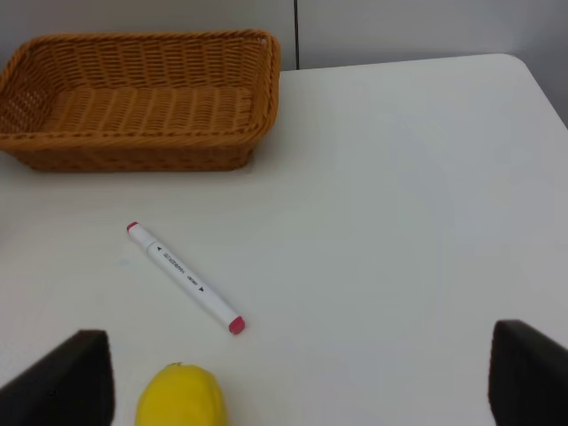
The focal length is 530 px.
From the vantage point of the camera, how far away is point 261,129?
48.8 cm

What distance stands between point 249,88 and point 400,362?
366 millimetres

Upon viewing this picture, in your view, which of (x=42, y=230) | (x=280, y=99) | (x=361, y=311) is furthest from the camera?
(x=280, y=99)

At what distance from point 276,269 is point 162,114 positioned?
0.251 metres

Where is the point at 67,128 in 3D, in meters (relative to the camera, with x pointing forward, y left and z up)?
(0.593, 0.237, 0.097)

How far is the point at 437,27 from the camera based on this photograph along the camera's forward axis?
641mm

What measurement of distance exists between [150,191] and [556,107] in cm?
55.4

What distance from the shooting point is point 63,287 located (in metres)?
0.457

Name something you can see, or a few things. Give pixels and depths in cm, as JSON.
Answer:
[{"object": "marker", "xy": [182, 277], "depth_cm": 43.7}]

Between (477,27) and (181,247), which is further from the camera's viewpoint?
(477,27)

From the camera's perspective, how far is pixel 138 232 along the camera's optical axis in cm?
47.3

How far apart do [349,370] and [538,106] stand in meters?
0.373

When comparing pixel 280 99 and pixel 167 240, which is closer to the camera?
pixel 167 240

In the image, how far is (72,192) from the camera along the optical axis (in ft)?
1.746

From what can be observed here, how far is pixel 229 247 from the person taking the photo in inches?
18.74

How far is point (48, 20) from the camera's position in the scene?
0.628m

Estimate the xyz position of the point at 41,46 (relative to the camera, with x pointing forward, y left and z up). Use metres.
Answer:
(0.587, 0.262, 0.185)

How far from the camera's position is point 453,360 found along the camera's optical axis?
1.298ft
